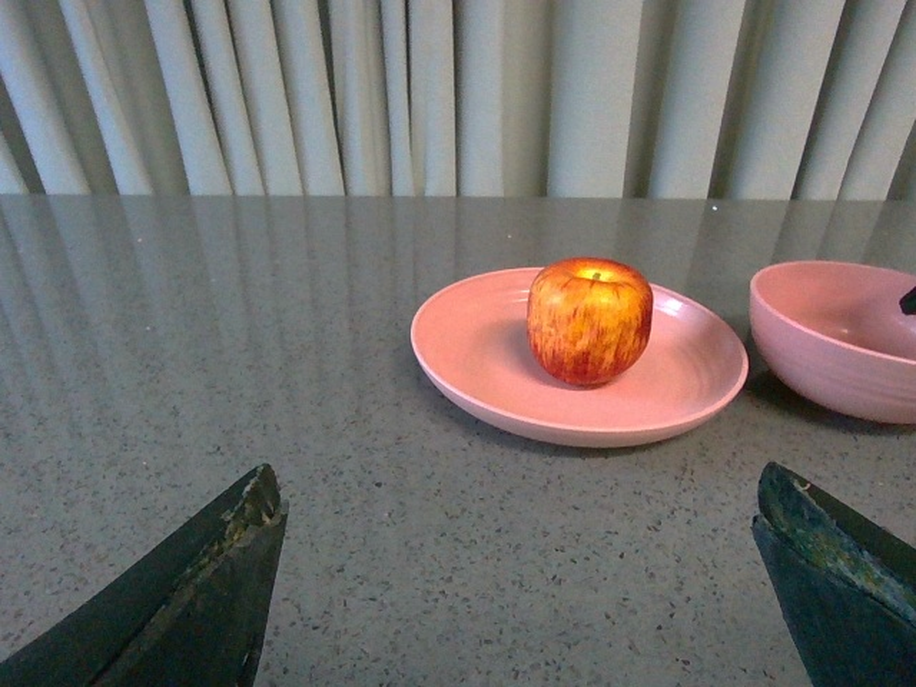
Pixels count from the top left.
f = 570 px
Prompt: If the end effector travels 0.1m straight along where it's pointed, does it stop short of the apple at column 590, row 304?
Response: yes

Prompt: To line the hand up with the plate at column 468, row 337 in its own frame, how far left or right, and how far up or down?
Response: 0.1cm to the left / 10.8cm down

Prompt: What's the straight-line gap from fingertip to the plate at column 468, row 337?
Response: 27.2cm

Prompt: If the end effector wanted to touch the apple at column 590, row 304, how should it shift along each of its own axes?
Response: 5.9cm to the right / 5.5cm down / 18.7cm forward

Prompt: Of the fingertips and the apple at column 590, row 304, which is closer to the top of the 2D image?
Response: the apple at column 590, row 304

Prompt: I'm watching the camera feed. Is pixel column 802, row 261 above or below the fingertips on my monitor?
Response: above

